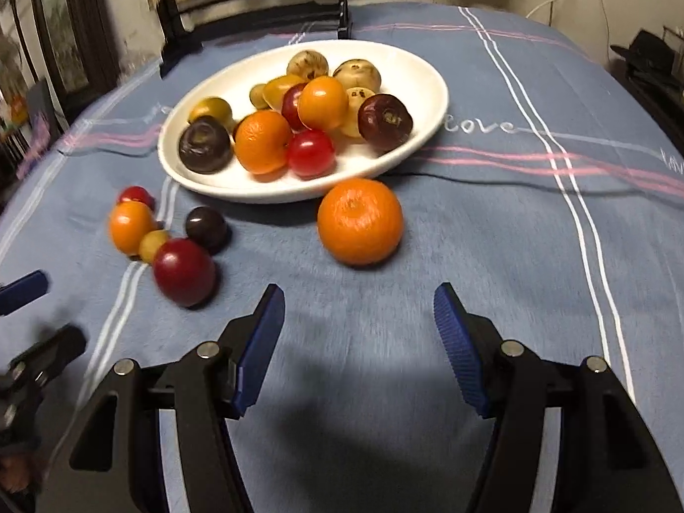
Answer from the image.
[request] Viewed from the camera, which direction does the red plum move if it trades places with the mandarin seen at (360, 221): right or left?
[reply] right
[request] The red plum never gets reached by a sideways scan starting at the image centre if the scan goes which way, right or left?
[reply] right
